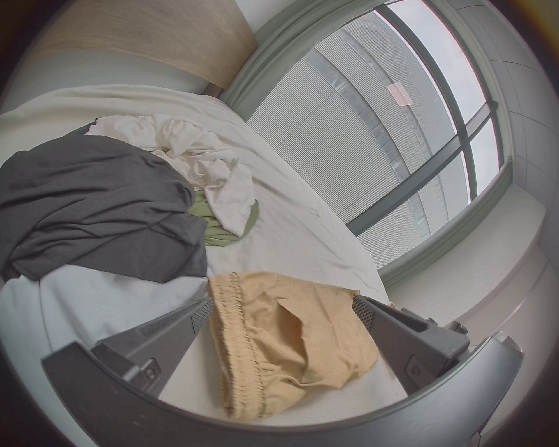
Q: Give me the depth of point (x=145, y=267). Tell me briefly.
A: The estimated depth of point (x=145, y=267) from the camera is 10.8 centimeters.
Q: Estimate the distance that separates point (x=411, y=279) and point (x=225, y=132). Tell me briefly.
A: Point (x=411, y=279) and point (x=225, y=132) are 229.5 centimeters apart.
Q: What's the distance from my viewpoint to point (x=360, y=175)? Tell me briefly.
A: The depth of point (x=360, y=175) is 115.9 centimeters.
